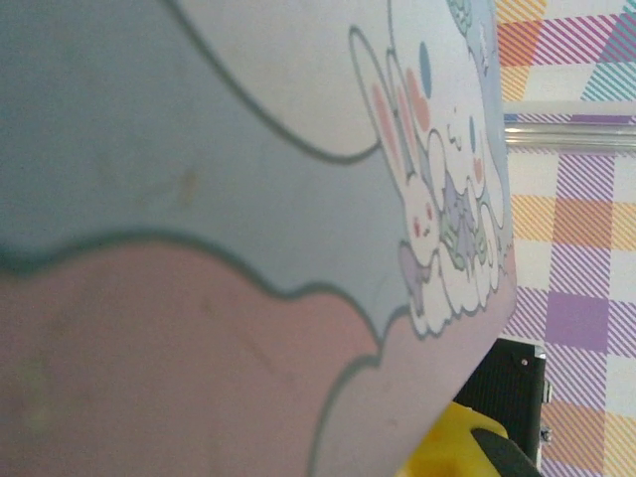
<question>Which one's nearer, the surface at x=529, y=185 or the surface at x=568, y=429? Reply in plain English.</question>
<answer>Looks like the surface at x=568, y=429.</answer>
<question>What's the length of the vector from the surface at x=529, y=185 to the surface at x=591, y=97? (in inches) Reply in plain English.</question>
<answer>My estimate is 6.8 inches.</answer>
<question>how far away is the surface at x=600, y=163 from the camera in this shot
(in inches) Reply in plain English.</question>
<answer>Approximately 28.1 inches.</answer>
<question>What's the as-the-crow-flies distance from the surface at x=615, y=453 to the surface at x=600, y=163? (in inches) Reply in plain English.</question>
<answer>They're about 19.2 inches apart.</answer>
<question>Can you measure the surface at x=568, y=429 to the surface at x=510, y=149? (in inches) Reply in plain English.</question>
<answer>Just about 19.9 inches.</answer>
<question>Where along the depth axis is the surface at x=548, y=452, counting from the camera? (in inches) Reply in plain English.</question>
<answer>The camera is 23.7 inches from the surface at x=548, y=452.</answer>
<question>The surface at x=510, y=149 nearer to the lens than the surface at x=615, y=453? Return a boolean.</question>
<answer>False</answer>
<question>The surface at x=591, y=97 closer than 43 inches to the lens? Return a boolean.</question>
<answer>True</answer>
